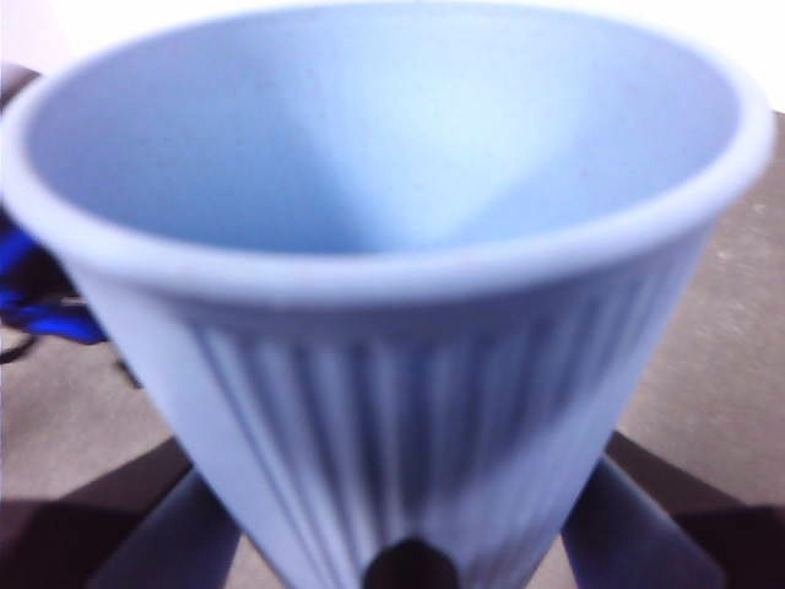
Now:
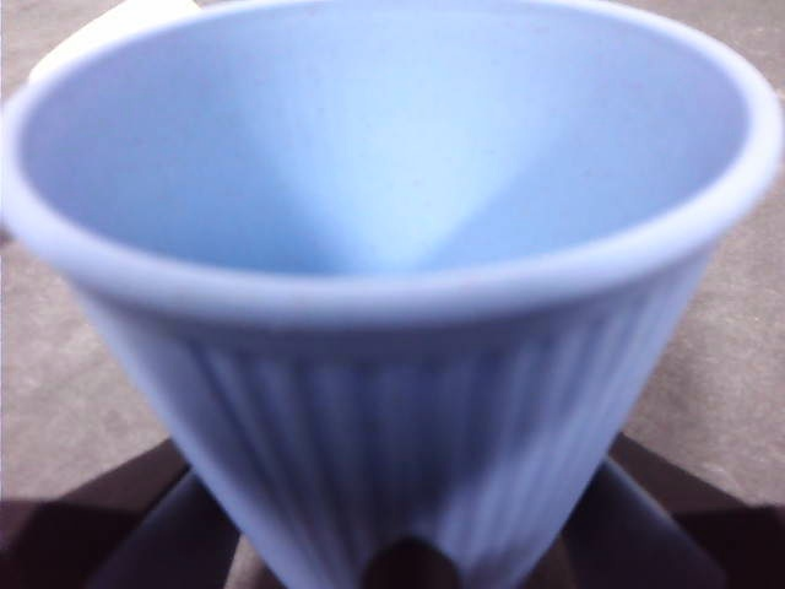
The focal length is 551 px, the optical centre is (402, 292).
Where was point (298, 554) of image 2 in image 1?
on the gripper
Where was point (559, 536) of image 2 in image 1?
on the gripper
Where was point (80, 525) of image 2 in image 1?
on the gripper
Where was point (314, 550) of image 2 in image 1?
on the gripper
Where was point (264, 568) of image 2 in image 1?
on the gripper
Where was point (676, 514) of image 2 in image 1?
on the gripper
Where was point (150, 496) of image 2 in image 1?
on the gripper
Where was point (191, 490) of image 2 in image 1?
on the gripper
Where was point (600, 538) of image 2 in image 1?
on the gripper
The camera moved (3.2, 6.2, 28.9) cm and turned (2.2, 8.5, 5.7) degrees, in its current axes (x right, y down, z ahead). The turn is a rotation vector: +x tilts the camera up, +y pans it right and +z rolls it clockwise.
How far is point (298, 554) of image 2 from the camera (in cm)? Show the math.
Match in image 1: it moves with the camera, so can't triangulate
Depth by eye ~ 6.0 cm
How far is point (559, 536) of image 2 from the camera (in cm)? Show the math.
Match in image 1: it moves with the camera, so can't triangulate
Depth by eye ~ 5.5 cm
